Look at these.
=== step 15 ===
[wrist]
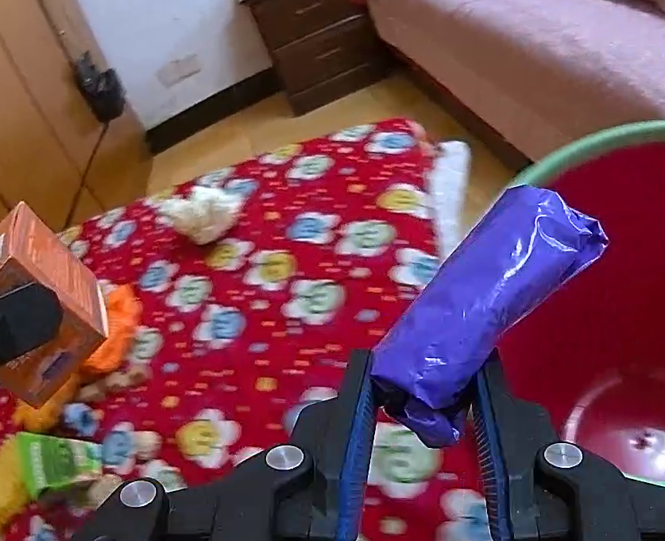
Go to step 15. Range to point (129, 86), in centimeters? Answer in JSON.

{"value_cm": 190}

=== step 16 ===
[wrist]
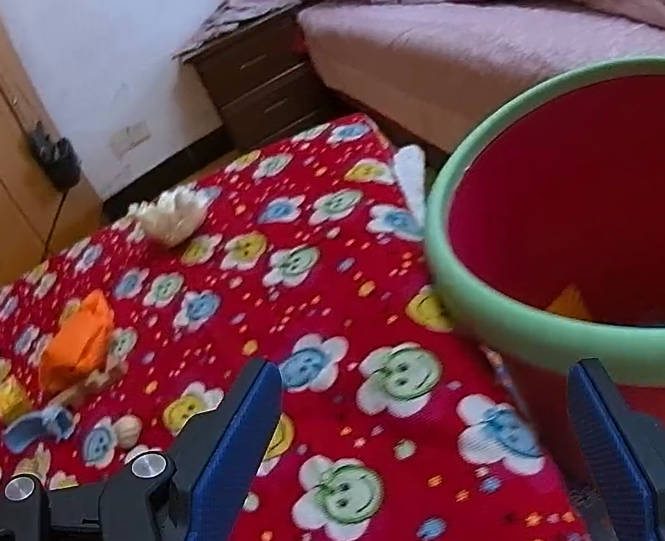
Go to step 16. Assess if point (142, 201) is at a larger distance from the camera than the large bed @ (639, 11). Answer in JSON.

{"value": true}

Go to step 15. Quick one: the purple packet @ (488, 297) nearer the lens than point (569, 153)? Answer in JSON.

{"value": true}

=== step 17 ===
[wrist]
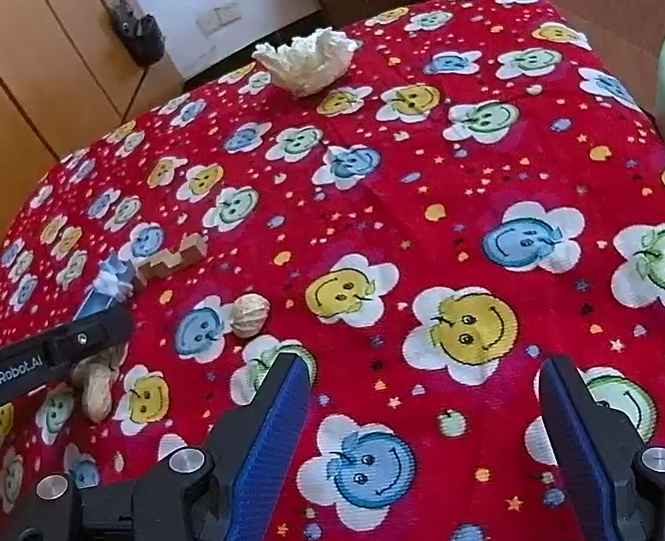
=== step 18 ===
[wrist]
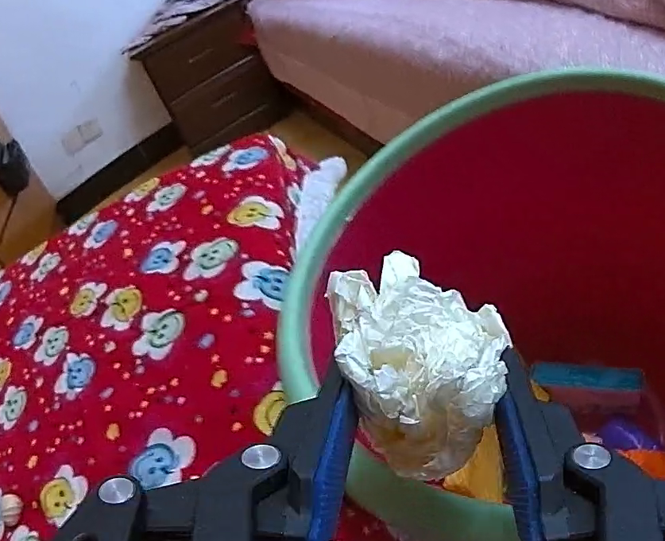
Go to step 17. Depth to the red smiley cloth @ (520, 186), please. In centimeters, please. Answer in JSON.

{"value_cm": 19}

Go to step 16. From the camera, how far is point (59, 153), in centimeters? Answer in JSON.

{"value_cm": 151}

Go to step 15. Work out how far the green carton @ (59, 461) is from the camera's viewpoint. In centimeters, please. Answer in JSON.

{"value_cm": 28}

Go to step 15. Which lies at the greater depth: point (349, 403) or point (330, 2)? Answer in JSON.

{"value": "point (330, 2)"}

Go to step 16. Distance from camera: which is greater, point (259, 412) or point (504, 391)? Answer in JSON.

{"value": "point (504, 391)"}

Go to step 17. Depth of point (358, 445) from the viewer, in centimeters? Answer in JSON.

{"value_cm": 15}

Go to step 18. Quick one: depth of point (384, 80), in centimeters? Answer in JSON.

{"value_cm": 91}

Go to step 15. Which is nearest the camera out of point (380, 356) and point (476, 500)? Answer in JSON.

{"value": "point (380, 356)"}

